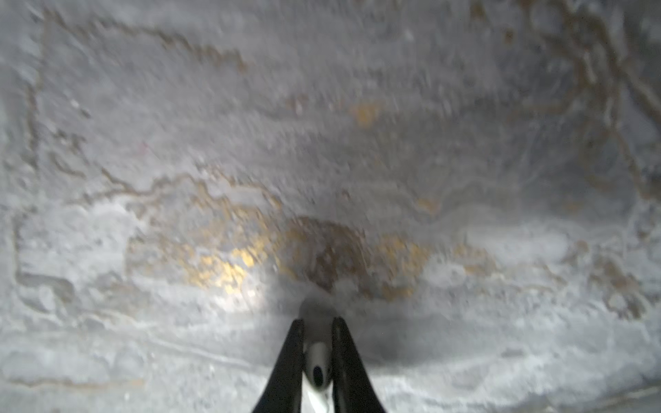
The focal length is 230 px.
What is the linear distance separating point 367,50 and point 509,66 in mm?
49

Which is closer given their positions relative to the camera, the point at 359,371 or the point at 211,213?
the point at 359,371

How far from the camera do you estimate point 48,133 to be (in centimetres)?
8.8

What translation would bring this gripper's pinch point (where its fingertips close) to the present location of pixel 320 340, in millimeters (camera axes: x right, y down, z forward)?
(-1, 3, 2)

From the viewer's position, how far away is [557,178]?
0.084 metres

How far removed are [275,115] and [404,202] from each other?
56 millimetres

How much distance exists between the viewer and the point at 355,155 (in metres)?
0.085

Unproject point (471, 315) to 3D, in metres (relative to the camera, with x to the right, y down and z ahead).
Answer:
(0.061, 0.043, 0.093)

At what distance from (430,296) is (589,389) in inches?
3.04

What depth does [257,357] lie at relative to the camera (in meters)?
0.099

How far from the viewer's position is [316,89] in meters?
0.082

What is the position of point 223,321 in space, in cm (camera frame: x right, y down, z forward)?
(-4.1, 4.7, 9.7)

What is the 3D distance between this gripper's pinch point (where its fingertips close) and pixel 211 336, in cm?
4.7

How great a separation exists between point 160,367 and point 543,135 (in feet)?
0.579

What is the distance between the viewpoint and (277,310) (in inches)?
3.77

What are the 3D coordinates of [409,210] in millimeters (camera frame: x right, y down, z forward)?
(34, 3, 88)

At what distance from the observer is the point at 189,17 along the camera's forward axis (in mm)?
80

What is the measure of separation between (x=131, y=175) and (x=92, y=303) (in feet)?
0.185

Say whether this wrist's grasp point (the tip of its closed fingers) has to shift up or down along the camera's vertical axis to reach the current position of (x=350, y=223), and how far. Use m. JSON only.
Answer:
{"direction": "up", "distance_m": 0.043}

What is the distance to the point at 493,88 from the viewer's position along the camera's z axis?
80mm

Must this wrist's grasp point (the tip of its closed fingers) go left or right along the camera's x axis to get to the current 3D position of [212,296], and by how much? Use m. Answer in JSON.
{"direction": "left", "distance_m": 0.045}

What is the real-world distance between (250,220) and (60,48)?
0.089 metres

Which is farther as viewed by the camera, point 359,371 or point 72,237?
point 72,237

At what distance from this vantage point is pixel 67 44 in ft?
0.271
